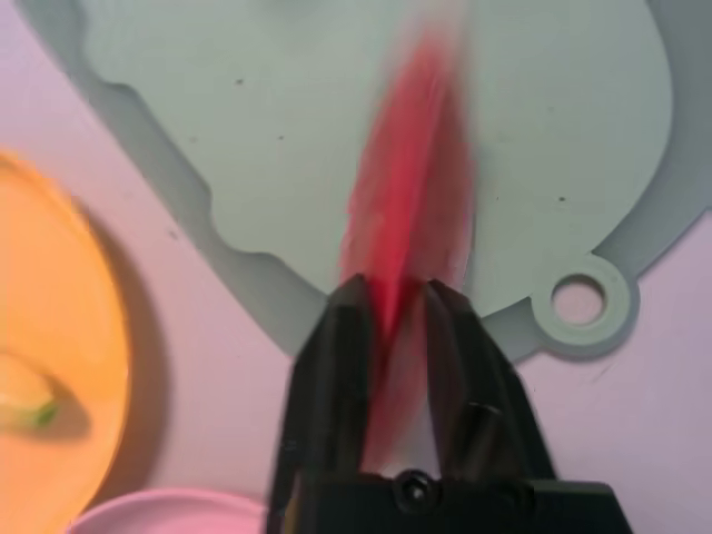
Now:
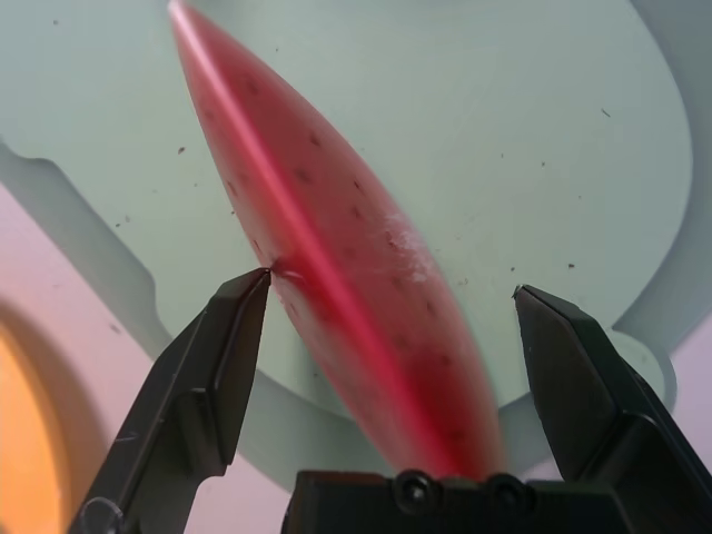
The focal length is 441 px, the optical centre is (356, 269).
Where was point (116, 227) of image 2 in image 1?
[182, 148]
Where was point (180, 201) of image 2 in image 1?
[239, 128]
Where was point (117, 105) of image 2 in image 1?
[190, 42]
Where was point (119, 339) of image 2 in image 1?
[178, 243]
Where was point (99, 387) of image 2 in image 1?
[159, 282]
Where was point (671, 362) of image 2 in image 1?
[638, 284]
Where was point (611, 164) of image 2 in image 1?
[604, 114]
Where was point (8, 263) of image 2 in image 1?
[87, 174]
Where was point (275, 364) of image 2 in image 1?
[308, 269]
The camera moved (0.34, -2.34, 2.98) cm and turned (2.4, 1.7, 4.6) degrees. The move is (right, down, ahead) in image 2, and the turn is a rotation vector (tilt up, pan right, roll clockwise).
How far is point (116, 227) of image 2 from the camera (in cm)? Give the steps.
Match in image 1: (182, 148)
Lens distortion: small
With the camera's turn undone = (182, 148) rotated by (-2.4, -1.7, -4.6) degrees = (160, 181)
Disparity in y = 181 − 227 = -46 px
Pixels from centre = 181 − 269 = -88 px
Depth = (focal length × move down − pixels from centre × move ahead) / disparity = (441 × (-2.34) − (-88) × 2.98) / (-46) = (-1031.94 − (-262.24)) / (-46) = -769.7 / (-46) = 16.7 cm
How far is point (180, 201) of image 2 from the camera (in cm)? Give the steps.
Match in image 1: (239, 128)
Lens distortion: small
With the camera's turn undone = (239, 128) rotated by (-2.4, -1.7, -4.6) degrees = (216, 157)
Disparity in y = 157 − 201 = -44 px
Pixels from centre = 157 − 269 = -112 px
Depth = (focal length × move down − pixels from centre × move ahead) / disparity = (441 × (-2.34) − (-112) × 2.98) / (-44) = (-1031.94 − (-333.76)) / (-44) = -698.18 / (-44) = 15.9 cm
